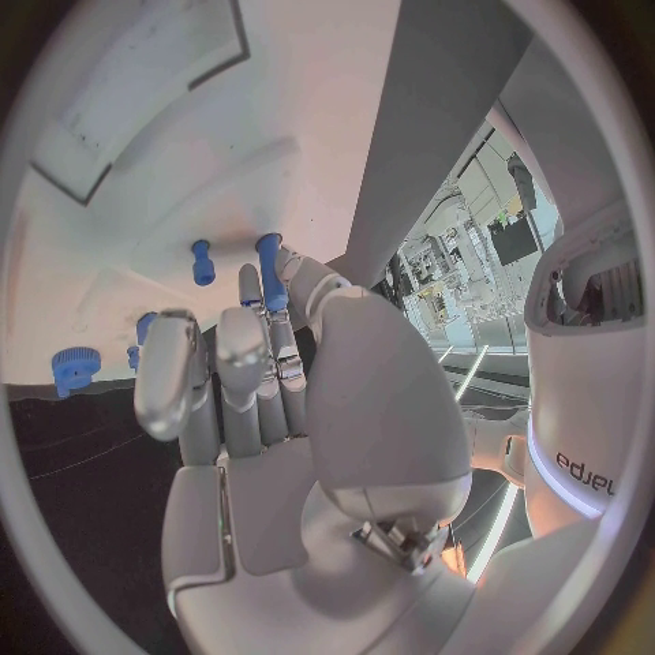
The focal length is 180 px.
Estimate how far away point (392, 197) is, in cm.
16.9
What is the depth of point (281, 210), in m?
0.12
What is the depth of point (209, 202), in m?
0.08
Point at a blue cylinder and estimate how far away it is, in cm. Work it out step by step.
Pixel: (204, 266)
Edges: (198, 240), (205, 283)
Size in pixels = sqrt((205 - 198)**2 + (283 - 240)**2) = 44 px
Physical size ~ 2.3 cm
Distance = focal length * physical size / size in pixels = 180 * 2.3 / 44 = 9.4 cm
